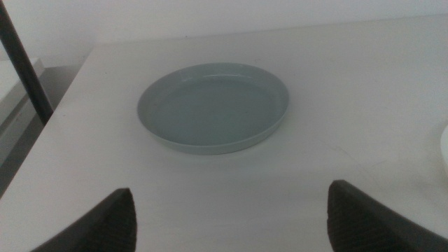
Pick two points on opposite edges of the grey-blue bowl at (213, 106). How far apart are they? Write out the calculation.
Real size ≈ 18.2 cm
Edges: (137, 108), (287, 108)
Size in the image = 287 − 137 = 150 px
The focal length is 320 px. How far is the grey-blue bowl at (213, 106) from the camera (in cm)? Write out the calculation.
Distance from the camera = focal length × real size ÷ size in the image = 320 × 18.2 ÷ 150 = 38.8 cm
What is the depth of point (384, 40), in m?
0.541
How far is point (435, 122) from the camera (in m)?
0.353
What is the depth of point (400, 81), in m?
0.430
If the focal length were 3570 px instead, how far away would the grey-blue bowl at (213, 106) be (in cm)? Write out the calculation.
Distance from the camera = focal length × real size ÷ size in the image = 3570 × 18.2 ÷ 150 = 433.2 cm
